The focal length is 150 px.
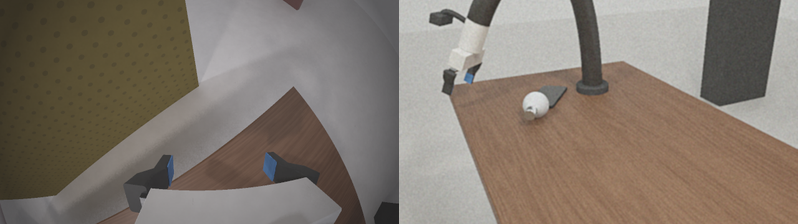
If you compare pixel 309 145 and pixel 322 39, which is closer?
pixel 309 145

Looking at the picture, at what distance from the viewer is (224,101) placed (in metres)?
0.854

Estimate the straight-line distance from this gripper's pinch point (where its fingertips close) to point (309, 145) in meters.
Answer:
0.152

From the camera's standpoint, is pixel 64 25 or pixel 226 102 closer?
pixel 64 25

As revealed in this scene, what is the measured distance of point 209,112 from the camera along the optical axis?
0.844m

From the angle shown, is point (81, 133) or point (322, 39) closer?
point (81, 133)

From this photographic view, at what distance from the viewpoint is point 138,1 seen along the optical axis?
0.266 metres

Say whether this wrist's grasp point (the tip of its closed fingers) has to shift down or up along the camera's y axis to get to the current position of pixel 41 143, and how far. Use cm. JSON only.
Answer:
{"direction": "down", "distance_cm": 6.9}

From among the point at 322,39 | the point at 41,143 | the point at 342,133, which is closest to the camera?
the point at 41,143

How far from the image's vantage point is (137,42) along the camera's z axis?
37.1 cm

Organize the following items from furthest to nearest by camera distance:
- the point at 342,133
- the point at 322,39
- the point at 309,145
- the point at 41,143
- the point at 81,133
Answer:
the point at 322,39 → the point at 342,133 → the point at 81,133 → the point at 41,143 → the point at 309,145

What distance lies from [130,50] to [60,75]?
21.5 cm

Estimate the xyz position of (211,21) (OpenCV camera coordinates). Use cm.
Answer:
(9.7, -72.1, 104.7)

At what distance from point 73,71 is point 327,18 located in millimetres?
2229

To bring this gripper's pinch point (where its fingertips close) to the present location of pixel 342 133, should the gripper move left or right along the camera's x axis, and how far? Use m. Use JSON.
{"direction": "right", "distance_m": 1.013}

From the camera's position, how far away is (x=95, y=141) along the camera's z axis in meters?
0.622

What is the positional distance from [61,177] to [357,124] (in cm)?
220.2

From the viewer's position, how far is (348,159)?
2.215 ft

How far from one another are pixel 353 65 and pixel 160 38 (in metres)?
1.725

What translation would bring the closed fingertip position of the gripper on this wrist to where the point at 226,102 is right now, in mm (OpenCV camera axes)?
(130, -109, 708)

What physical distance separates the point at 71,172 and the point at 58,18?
94.5cm

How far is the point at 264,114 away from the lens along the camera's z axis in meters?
0.203

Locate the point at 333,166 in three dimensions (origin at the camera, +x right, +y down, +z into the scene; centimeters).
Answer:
(22.3, 9.1, 16.9)

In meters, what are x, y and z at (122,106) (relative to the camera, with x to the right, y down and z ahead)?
(-0.320, -0.024, 0.566)

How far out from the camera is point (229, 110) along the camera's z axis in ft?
2.750

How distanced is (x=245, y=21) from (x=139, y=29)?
3.343ft

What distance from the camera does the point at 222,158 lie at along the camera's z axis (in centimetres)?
19.1
